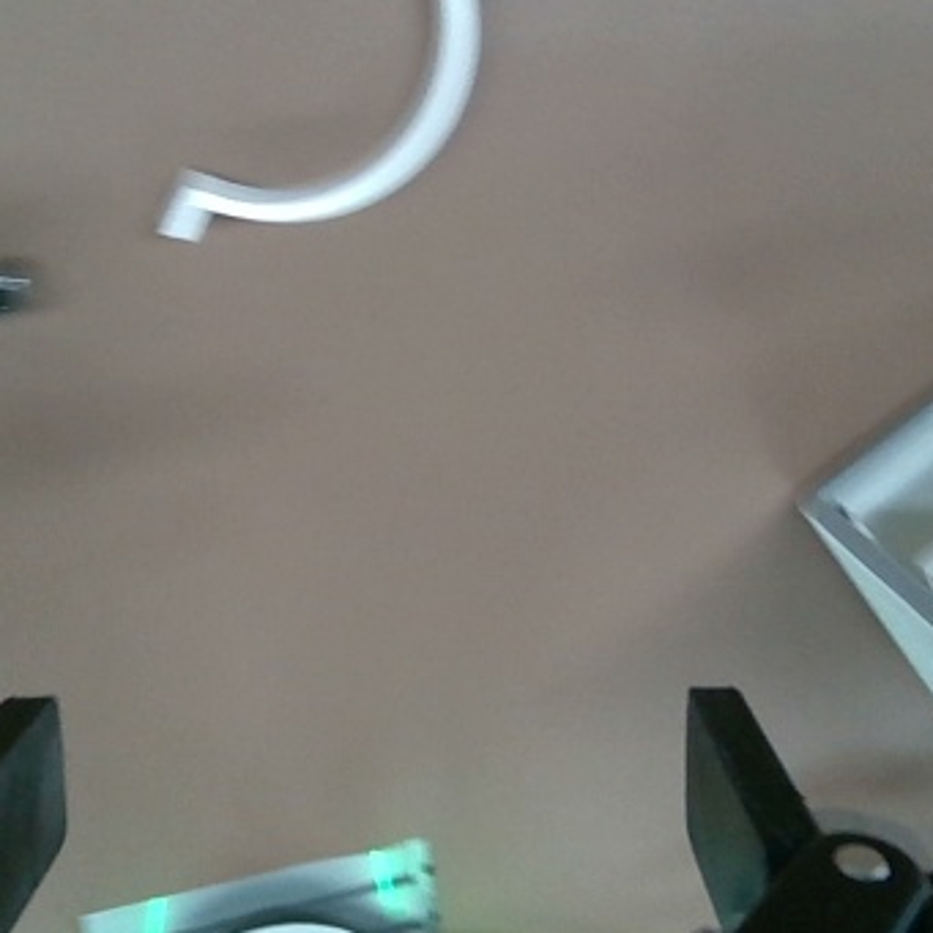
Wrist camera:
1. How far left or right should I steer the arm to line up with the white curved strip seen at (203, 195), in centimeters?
9.3cm to the left or so.
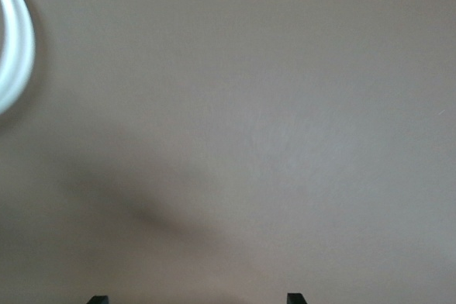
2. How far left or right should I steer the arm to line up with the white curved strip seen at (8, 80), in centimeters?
16.8cm to the left or so.
